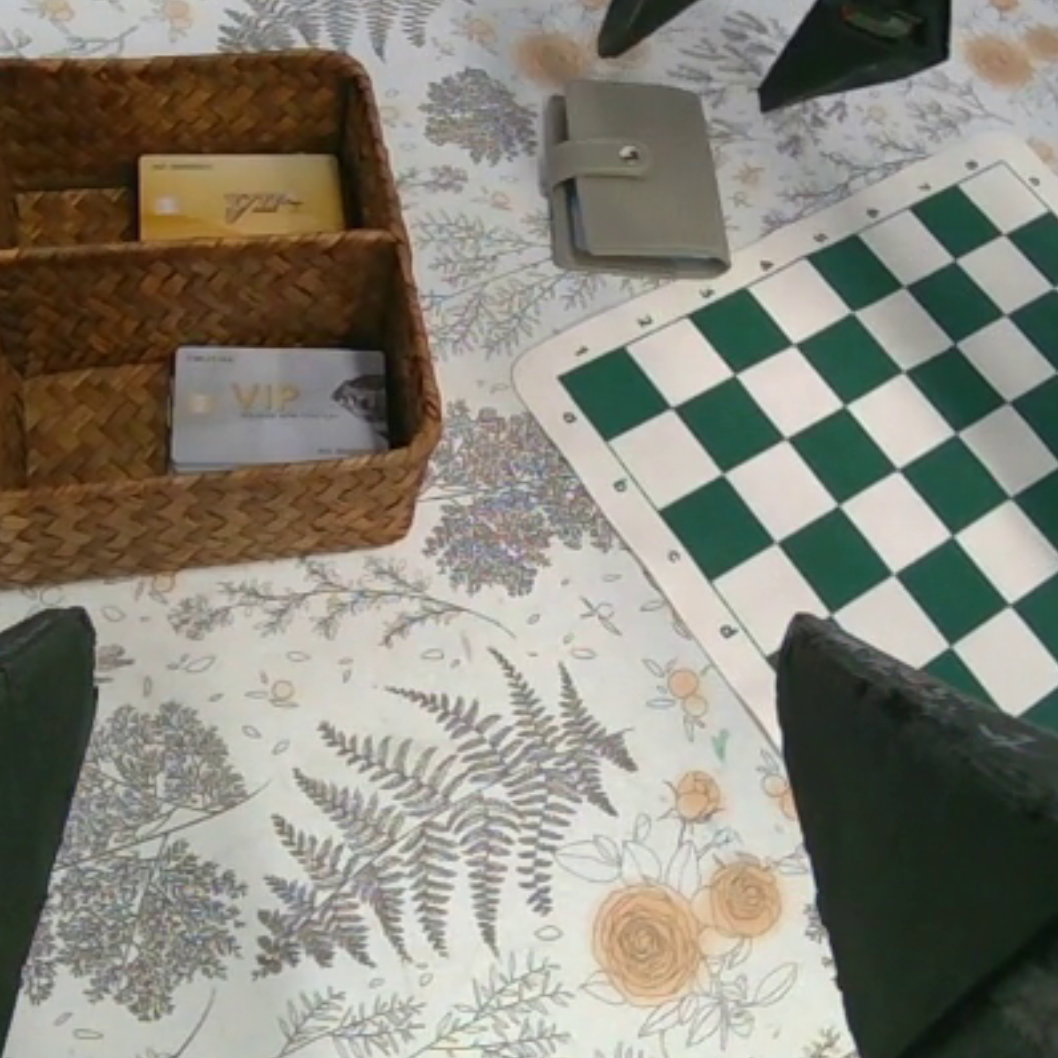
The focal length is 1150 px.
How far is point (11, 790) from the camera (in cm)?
12.2
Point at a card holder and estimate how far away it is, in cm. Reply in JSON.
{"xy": [631, 176], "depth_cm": 53.6}
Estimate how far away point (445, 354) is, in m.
0.502
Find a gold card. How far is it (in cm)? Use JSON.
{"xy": [216, 195], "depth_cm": 48.8}
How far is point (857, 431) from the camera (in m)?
0.514
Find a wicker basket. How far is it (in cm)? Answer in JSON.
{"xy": [3, 506], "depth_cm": 36.6}
